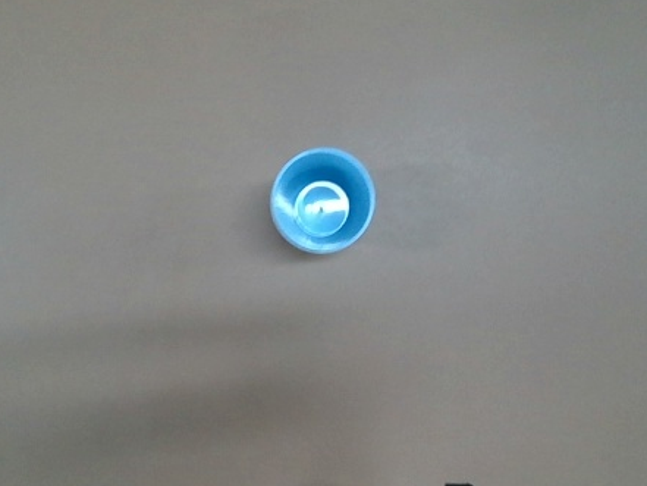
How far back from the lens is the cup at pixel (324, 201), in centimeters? Estimated at 55.5 cm.
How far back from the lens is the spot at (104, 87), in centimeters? Estimated at 56.6 cm.
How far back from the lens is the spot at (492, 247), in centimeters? Estimated at 57.0 cm.
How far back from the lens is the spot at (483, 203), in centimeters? Estimated at 57.0 cm.
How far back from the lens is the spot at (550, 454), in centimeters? Estimated at 57.1 cm.
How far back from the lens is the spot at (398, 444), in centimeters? Estimated at 56.9 cm.
